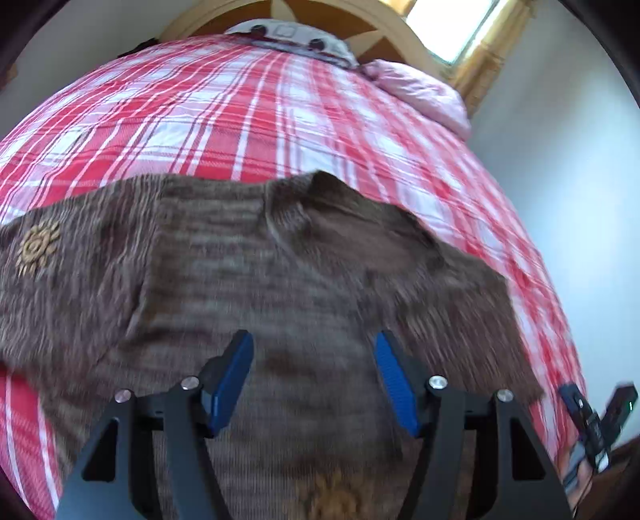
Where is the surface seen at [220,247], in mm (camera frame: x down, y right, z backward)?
(-16, -61, -152)

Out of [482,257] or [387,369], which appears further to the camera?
[482,257]

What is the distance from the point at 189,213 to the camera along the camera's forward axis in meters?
0.15

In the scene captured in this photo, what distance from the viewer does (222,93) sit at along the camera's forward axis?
0.30 metres

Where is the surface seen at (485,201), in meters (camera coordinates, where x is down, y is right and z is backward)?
(-0.177, 0.431, -0.480)

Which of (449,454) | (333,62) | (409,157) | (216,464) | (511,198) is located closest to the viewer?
(449,454)

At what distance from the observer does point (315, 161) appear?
0.25 meters

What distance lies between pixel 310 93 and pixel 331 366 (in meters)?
0.54

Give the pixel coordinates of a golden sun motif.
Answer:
(38, 249)

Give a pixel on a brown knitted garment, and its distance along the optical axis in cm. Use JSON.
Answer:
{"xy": [279, 272], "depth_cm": 16.0}

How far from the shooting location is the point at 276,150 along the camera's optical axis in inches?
9.36

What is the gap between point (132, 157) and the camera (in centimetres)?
17.0

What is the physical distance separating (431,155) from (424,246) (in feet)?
1.22

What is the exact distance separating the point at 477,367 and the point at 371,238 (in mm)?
157

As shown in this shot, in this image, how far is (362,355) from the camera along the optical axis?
5.96 inches

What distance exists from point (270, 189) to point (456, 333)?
0.20m

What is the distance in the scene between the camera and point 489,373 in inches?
6.79

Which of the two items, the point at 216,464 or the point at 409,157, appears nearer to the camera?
the point at 216,464

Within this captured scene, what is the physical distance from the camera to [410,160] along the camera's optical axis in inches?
15.11
